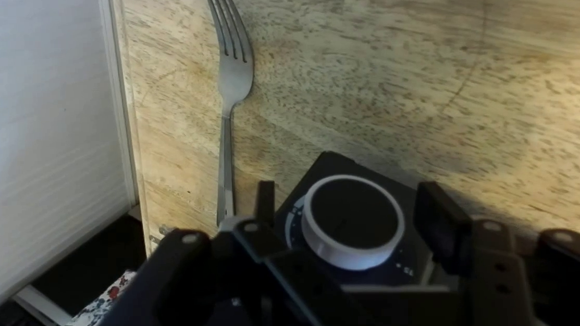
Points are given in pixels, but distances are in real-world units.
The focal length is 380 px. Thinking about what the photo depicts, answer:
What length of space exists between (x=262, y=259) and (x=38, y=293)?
1.85 meters

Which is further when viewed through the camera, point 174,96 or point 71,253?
point 71,253

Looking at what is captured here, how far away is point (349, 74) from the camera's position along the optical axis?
212 mm

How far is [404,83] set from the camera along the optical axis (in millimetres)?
200

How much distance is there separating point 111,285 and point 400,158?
176.5 cm

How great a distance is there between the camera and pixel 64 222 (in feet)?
5.62

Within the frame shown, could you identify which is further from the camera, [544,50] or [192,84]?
[192,84]

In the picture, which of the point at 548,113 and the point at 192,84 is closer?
the point at 548,113

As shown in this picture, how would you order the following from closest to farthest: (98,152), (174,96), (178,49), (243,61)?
(243,61), (178,49), (174,96), (98,152)

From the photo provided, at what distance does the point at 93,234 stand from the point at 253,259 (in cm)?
208.5

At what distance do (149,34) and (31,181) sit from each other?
1.52 m

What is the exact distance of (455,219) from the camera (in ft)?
0.45

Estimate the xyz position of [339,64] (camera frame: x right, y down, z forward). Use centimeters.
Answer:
(2.7, -5.5, 21.2)

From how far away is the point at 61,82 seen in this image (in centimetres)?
140.8

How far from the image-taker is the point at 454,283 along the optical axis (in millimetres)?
164

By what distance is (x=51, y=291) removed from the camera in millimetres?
1606

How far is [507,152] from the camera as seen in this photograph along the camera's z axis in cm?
19.2

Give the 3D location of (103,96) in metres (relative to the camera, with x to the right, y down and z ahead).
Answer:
(-0.795, -0.284, 1.603)

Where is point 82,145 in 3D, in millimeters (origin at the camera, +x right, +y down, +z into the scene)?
(-896, -75, 1617)

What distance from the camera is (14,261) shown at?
155.9cm

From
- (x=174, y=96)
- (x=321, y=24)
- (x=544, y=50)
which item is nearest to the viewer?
(x=544, y=50)

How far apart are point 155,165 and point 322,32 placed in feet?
0.70

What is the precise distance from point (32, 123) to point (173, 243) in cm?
157.0
